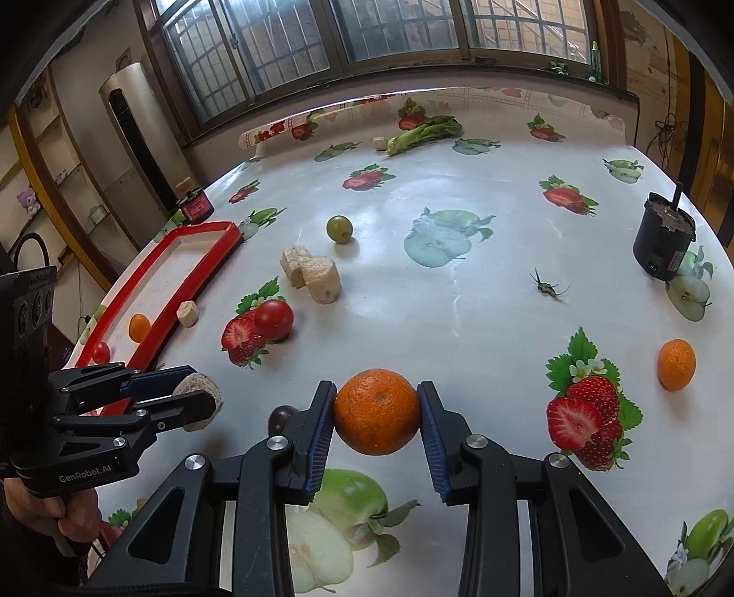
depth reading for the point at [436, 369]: 172 millimetres
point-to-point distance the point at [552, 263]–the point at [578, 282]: 29 millimetres
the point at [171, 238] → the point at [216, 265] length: 208 millimetres
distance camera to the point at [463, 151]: 368 millimetres
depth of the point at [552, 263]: 201 millimetres
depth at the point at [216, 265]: 298 millimetres
